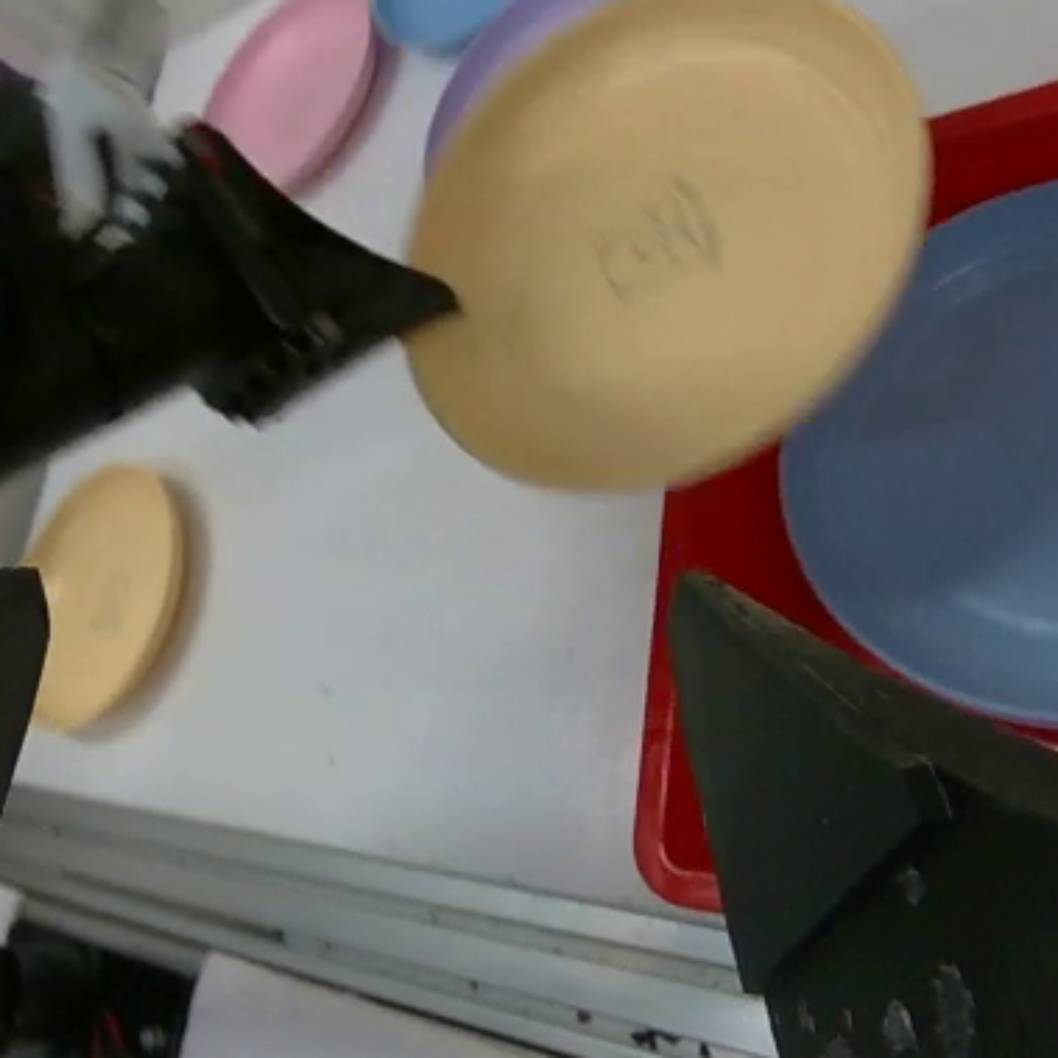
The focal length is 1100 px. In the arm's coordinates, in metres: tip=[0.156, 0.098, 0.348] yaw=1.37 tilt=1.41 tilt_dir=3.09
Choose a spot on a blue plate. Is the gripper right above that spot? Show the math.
Blue plate: at (1023, 503)
Spot straight below the gripper: (1055, 858)
Offset right in the image ≈ 0.026 m (measured in the arm's xy plane; from this camera angle, the point appears left of the landing spot)
Offset up in the image ≈ 0.113 m
Image right, in the arm's axes = (cos(yaw), sin(yaw)) = (cos(1.37), sin(1.37)) = (0.199, 0.980)
Image up, in the arm's axes = (-sin(yaw), cos(yaw)) = (-0.980, 0.199)
Move = offset right * image right + offset up * image up = 0.026 * (0.199, 0.980) + 0.113 * (-0.980, 0.199) = (-0.106, 0.048) m
Target = tip + move = (0.156, 0.098) + (-0.106, 0.048) = (0.050, 0.146) m
Length of the move = sqrt((-0.106)^2 + 0.048^2) = 0.116 m
Lined up (within 0.02 m)? 0.116 >= 0.02, so no
